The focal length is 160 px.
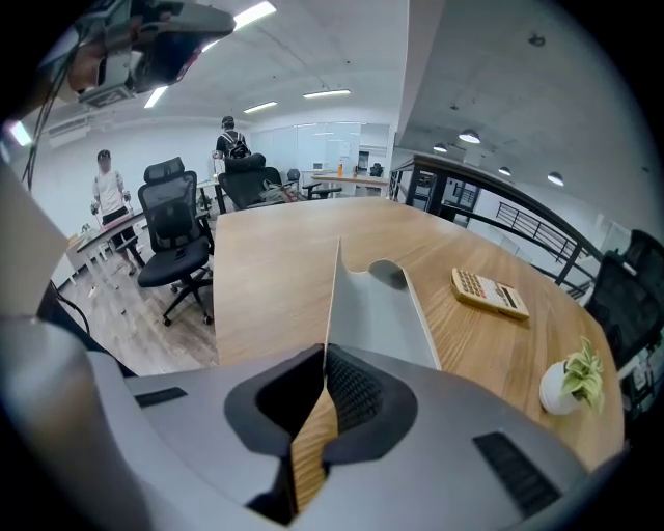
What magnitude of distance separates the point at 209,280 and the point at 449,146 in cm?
746.1

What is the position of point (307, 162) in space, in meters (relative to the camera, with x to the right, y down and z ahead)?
(-0.696, -3.442, 4.512)

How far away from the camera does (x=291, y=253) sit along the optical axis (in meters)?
0.277

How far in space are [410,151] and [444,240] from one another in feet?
21.564

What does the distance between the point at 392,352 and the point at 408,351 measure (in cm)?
1.7

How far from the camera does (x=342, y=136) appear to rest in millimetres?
3900

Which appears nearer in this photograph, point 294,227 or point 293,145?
point 294,227

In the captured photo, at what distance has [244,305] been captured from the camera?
0.176 m

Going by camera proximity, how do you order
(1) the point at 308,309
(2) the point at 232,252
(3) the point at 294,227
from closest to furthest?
1. (1) the point at 308,309
2. (2) the point at 232,252
3. (3) the point at 294,227

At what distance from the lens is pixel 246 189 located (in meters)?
0.957

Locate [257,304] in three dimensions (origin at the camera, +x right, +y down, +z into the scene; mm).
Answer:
(-87, 45, 179)

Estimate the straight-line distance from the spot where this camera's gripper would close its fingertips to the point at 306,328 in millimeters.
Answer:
54

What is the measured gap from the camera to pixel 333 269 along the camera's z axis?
0.799 ft

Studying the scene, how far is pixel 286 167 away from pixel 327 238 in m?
5.758

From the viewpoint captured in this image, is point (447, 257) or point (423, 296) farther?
point (447, 257)

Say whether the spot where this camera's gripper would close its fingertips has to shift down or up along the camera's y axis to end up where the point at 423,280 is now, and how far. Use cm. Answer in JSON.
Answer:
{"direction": "up", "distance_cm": 3.2}

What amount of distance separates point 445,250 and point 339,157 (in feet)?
16.975

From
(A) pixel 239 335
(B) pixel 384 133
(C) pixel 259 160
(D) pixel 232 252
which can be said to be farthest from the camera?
(B) pixel 384 133

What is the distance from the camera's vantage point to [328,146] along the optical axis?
414.7cm

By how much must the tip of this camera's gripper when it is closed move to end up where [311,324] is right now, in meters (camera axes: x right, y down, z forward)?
(-0.011, 0.007, 0.055)

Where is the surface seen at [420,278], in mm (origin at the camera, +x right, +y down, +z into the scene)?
(149, 18, 233)

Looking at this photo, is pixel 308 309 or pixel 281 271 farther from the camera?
pixel 281 271

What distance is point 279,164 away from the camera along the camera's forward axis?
4766mm

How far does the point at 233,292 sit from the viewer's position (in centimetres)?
19.1

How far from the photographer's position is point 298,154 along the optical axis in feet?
14.591

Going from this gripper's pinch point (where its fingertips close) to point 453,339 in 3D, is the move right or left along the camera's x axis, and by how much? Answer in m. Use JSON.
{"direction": "right", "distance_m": 0.151}

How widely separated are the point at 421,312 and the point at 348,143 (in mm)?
5403
